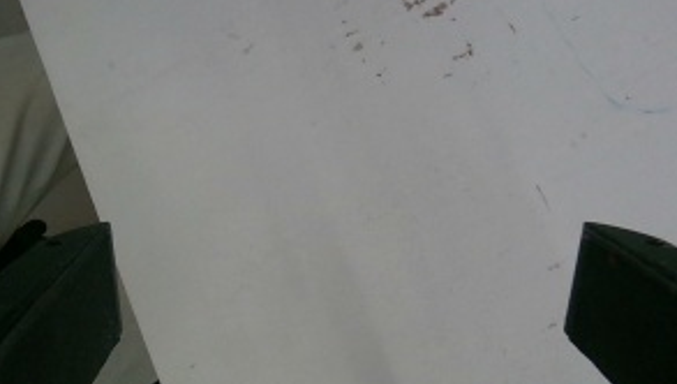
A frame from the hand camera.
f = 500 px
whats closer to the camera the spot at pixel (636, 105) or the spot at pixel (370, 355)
The spot at pixel (370, 355), I think.

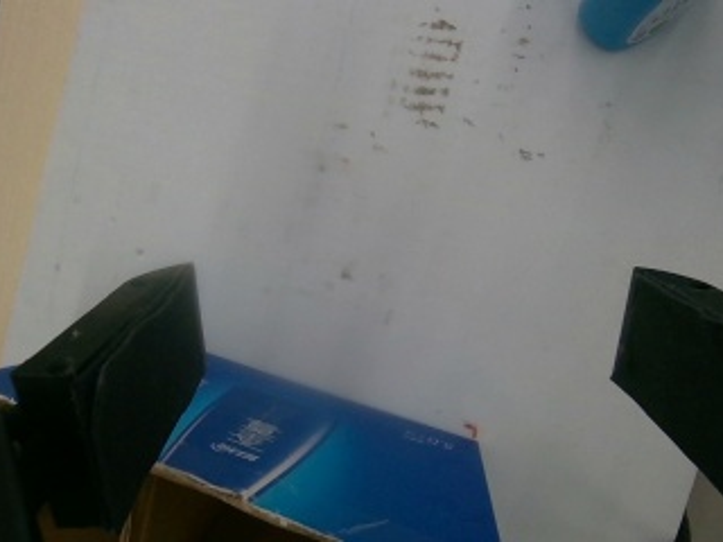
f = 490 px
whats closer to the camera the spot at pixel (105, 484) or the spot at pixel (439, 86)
The spot at pixel (105, 484), I think.

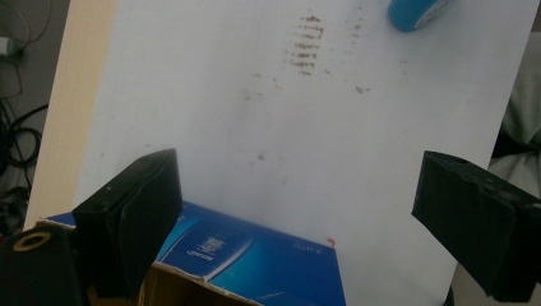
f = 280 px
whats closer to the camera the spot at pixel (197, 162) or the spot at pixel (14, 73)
The spot at pixel (197, 162), I think.

